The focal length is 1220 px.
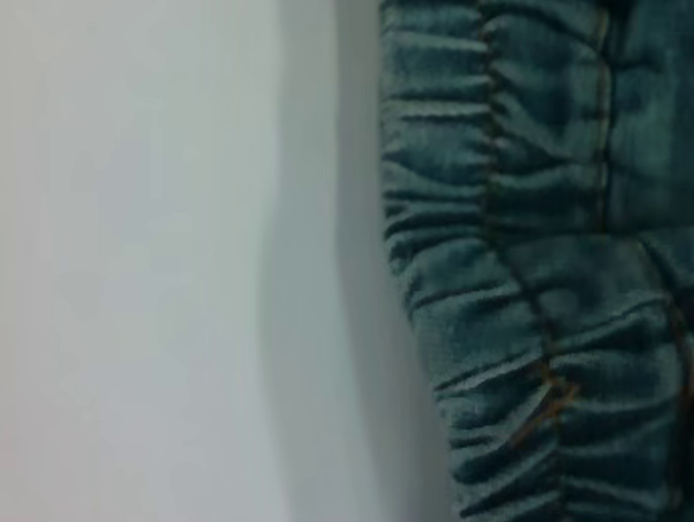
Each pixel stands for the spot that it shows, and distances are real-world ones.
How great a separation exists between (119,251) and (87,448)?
0.030 metres

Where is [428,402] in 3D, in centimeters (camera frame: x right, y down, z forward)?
(1.4, 2.4, 20.7)

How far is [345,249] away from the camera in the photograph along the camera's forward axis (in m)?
0.205

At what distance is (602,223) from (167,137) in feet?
0.253

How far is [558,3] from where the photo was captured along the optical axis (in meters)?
0.216

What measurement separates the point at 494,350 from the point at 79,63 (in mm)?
81

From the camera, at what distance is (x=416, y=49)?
8.39 inches

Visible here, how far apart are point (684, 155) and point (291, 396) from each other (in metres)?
0.081

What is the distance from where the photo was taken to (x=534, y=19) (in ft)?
0.706

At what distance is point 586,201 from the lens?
0.701ft

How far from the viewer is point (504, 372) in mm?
202

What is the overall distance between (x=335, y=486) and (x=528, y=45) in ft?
0.275

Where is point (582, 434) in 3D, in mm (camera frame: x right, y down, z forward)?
(39, 29, 202)

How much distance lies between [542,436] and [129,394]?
0.067 meters

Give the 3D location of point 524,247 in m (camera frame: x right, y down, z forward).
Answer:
(0.031, -0.002, 0.211)

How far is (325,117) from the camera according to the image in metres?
0.208

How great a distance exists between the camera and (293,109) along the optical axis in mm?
206

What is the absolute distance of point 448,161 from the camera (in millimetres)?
211
